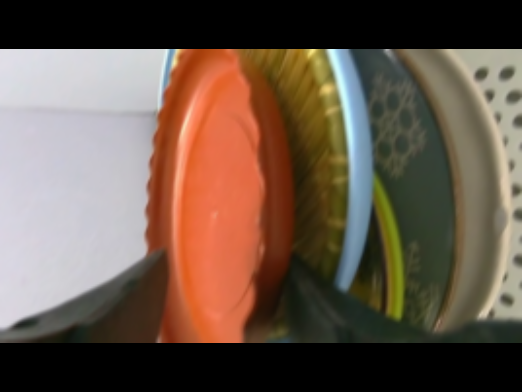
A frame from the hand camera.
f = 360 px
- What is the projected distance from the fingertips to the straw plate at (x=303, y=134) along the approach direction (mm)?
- 21 mm
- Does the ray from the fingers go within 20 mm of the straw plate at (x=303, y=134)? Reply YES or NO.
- NO
